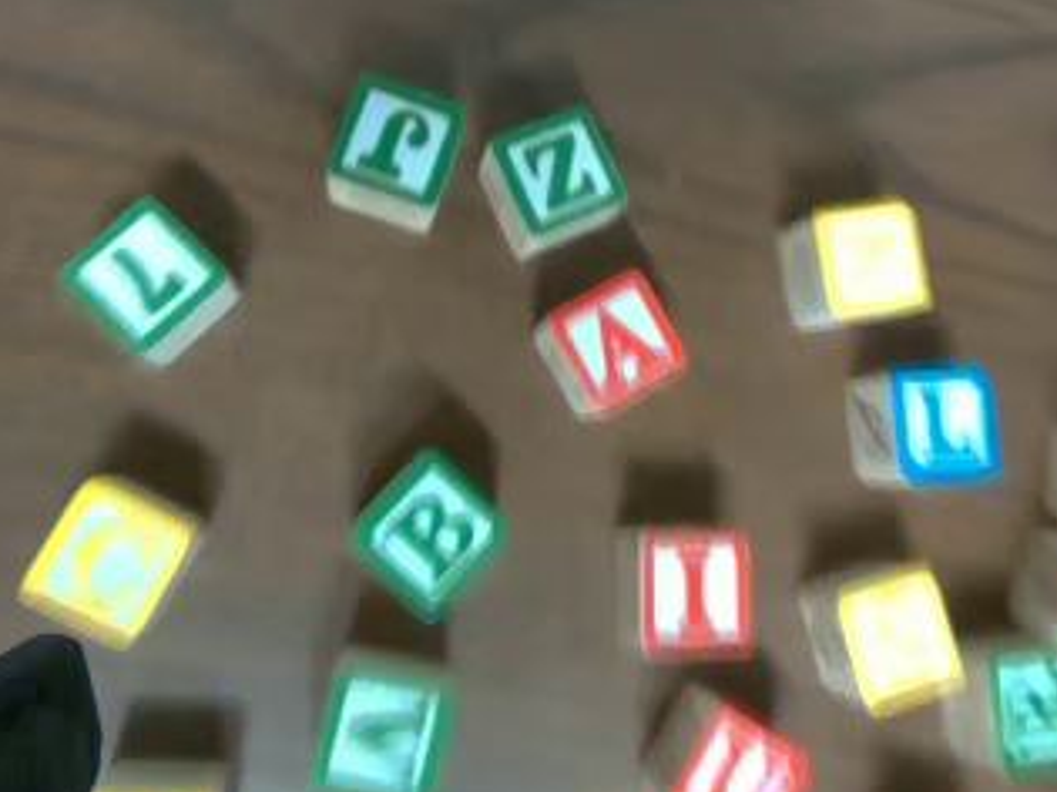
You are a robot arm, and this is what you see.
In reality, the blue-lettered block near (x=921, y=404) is 42 millimetres wide.
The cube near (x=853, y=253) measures 40 millimetres across.
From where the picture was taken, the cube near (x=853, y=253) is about 308 millimetres away.
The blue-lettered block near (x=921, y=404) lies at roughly 306 millimetres from the camera.
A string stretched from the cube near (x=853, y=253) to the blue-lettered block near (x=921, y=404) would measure 46 millimetres.
